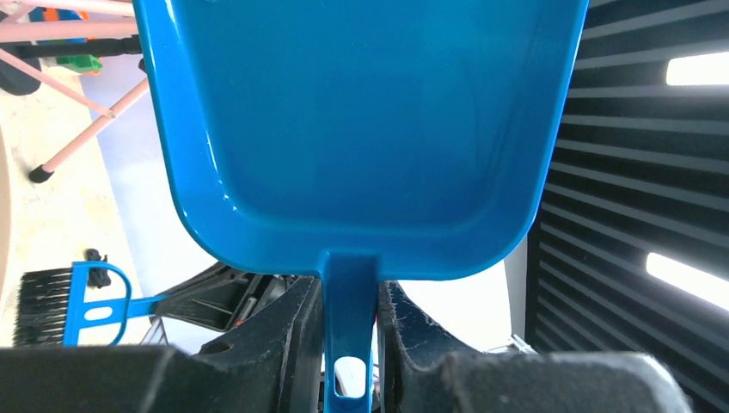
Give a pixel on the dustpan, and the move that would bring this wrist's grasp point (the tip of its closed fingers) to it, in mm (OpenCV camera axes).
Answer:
[361, 129], offset (5, -52, -22)

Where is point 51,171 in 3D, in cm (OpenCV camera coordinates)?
(-46.3, -5.5, 52.9)

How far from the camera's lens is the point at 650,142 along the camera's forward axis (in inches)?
70.87

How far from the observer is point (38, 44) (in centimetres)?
53.7

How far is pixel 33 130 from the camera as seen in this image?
53.2 cm

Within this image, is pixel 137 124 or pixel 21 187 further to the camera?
pixel 137 124

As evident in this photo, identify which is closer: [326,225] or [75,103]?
[326,225]

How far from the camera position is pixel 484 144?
0.127 m

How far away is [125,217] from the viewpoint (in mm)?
781

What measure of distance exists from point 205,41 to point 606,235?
259.7 cm

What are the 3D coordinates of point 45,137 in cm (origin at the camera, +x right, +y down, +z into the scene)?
(-49.2, -11.0, 55.2)

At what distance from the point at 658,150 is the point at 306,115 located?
2.194 m

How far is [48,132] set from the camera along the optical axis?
0.564 metres

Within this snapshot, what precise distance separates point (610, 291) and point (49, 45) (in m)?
2.759

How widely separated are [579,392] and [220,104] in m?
0.125

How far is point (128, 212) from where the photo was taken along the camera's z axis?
782mm

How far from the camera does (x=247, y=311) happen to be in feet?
1.381

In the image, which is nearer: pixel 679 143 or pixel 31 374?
pixel 31 374
